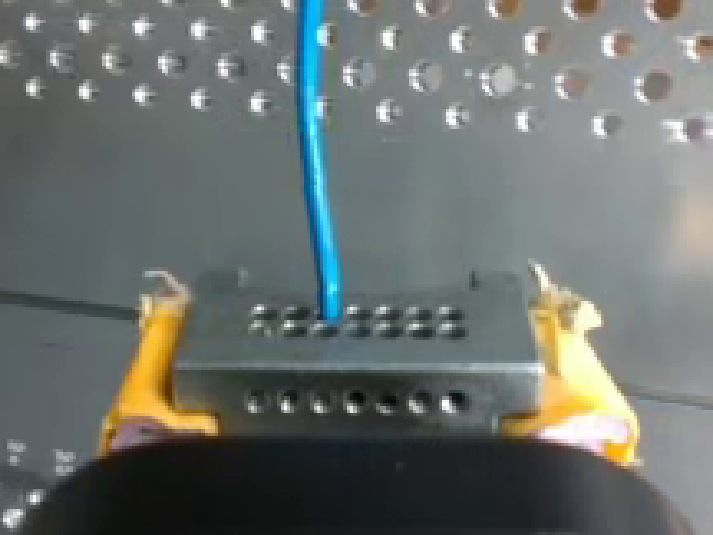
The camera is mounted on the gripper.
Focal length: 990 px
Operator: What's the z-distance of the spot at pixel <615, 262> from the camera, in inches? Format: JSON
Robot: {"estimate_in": 10.3}
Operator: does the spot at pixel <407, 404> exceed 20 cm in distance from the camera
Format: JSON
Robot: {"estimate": false}
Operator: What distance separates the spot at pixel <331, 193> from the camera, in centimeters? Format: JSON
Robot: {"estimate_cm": 28.8}
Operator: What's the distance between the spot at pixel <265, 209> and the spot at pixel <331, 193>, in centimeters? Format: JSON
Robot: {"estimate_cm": 2.2}
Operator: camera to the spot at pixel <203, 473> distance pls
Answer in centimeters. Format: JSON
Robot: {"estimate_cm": 8.5}
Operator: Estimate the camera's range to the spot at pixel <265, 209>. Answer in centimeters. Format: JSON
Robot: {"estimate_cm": 29.7}
